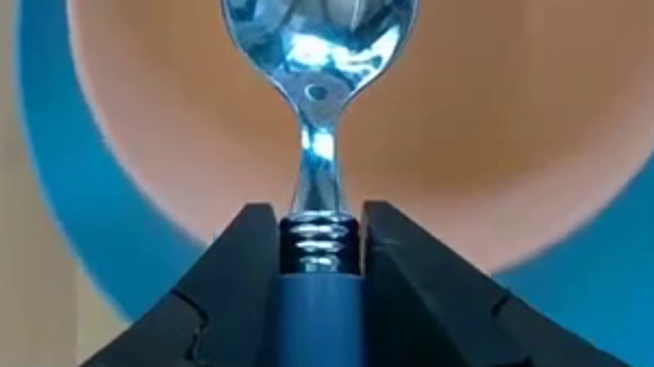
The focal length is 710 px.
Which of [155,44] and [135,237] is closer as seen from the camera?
[155,44]

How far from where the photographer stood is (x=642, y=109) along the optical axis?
0.16 m

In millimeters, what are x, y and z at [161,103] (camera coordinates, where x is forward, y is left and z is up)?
(183, 44, 21)

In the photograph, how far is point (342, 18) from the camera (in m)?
0.12

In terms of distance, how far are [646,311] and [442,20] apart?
0.10 meters

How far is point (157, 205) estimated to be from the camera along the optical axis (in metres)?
0.17

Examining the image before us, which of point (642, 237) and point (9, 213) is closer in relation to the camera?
point (642, 237)

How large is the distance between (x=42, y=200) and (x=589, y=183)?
200 mm

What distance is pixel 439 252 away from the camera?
0.09m

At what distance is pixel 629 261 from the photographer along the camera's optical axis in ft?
0.73

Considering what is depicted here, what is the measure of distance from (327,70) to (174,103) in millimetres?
81

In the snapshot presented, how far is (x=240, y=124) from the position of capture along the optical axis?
196 mm

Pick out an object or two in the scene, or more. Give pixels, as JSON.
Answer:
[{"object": "orange bowl", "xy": [533, 48]}]

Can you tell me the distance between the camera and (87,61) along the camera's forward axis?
0.562 feet

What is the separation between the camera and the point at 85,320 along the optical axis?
270 millimetres

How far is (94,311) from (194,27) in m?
0.13

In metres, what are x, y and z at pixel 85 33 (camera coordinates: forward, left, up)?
(0.171, 0.061, 0.038)
